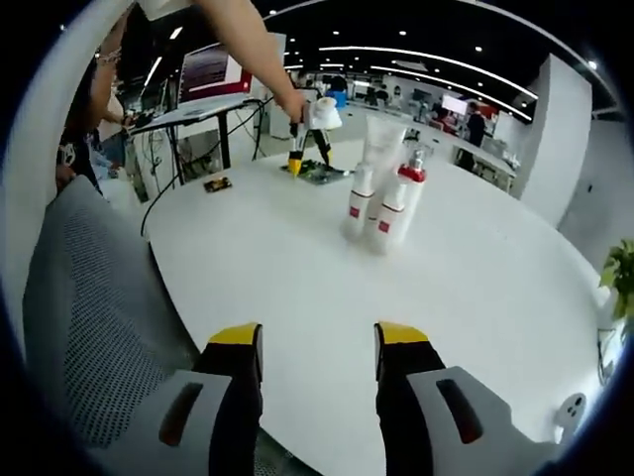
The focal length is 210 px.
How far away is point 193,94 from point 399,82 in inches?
228.52

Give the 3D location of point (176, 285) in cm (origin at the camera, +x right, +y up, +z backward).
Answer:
(-18.5, -6.7, -22.2)

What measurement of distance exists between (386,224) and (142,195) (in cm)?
255.4

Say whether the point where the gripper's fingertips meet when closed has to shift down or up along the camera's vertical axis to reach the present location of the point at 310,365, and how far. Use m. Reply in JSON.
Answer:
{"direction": "down", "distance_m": 0.070}

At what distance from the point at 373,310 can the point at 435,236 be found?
8.59 inches

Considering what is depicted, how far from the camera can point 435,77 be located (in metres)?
3.76

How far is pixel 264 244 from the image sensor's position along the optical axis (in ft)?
0.99

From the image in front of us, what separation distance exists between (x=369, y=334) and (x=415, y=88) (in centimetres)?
612.5

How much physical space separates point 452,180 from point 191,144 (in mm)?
2580

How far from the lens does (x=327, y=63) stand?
14.226ft

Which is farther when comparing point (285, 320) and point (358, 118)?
point (358, 118)

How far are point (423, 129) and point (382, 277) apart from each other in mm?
2594

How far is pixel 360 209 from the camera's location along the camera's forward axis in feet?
0.94

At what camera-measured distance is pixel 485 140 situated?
2.57 m

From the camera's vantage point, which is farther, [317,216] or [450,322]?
[317,216]

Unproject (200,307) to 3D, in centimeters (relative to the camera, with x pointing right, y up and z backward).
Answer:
(-13.7, -8.6, -20.5)

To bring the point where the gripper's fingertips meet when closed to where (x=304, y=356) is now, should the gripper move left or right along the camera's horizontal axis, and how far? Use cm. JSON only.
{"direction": "left", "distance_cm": 2.5}

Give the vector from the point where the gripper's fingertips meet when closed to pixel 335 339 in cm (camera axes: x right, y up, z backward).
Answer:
(0.6, -5.4, -6.9)

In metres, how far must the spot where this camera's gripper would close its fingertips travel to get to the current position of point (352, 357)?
0.09

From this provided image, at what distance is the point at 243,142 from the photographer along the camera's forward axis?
1.92 metres

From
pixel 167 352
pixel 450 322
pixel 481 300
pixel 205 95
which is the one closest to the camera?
pixel 167 352

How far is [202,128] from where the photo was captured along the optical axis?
1585 mm

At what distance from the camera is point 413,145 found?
0.24 m

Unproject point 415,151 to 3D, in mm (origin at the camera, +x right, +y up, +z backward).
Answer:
(126, 108, -238)

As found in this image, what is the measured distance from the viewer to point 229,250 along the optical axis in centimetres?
28.5

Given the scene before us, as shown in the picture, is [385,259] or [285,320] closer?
[285,320]

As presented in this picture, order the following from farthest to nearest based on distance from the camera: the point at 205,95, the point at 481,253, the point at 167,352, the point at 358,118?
the point at 358,118 → the point at 205,95 → the point at 481,253 → the point at 167,352
